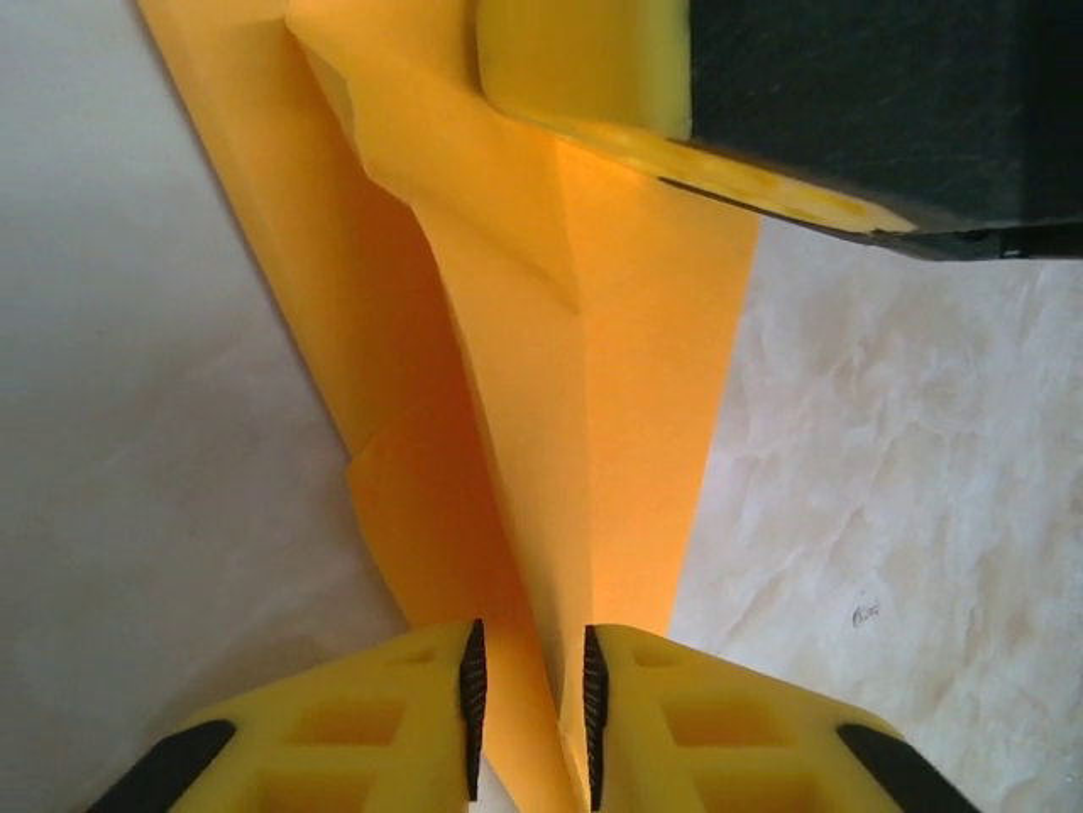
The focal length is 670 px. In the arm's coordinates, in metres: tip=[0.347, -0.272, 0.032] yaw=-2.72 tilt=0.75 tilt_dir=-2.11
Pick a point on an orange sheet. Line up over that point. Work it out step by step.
Orange sheet: pixel (525, 381)
Going straight down, the gripper lands at: (479, 624)
Gap right in the image: about 0.008 m
Gap up in the image: about 0.039 m
Image right, in the arm's axes = (cos(yaw), sin(yaw)) = (cos(-2.72), sin(-2.72)) = (-0.912, -0.409)
Image up, in the arm's axes = (-sin(yaw), cos(yaw)) = (0.409, -0.912)
Move = gap right * image right + gap up * image up = 0.008 * (-0.912, -0.409) + 0.039 * (0.409, -0.912) = (0.009, -0.039) m
Target = tip + move = (0.347, -0.272) + (0.009, -0.039) = (0.356, -0.311) m
Distance to move = sqrt(0.009^2 + (-0.039)^2) = 0.040 m
Lined up before the move (within 0.02 m)? 0.040 >= 0.02, so no
